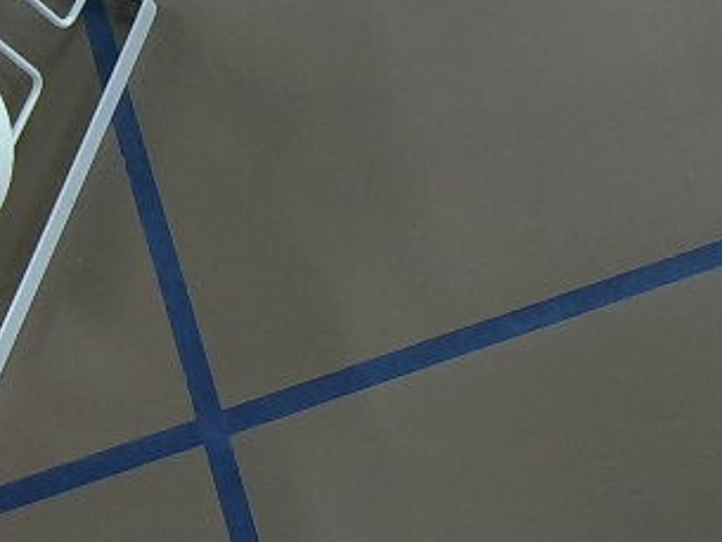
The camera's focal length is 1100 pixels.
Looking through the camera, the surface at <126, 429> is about 17 inches away.
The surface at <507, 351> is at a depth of 17 inches.
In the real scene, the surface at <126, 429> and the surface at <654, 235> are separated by 9 inches, point to point.
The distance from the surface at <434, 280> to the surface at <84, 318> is 5 inches.
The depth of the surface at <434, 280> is 17 inches.
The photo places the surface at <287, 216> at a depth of 17 inches.
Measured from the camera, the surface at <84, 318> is 17 inches away.
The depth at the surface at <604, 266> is 17 inches.
